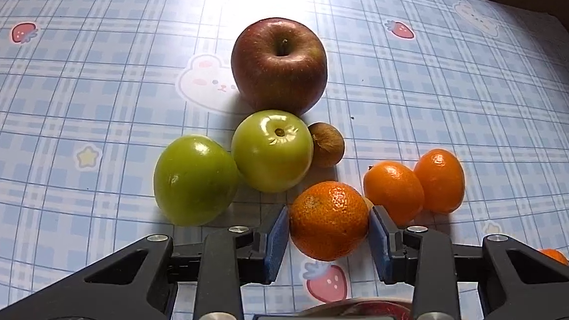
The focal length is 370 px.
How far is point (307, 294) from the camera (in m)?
0.195
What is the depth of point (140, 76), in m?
0.242
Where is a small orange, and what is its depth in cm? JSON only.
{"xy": [329, 213], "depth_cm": 14.0}
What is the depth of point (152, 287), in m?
0.070
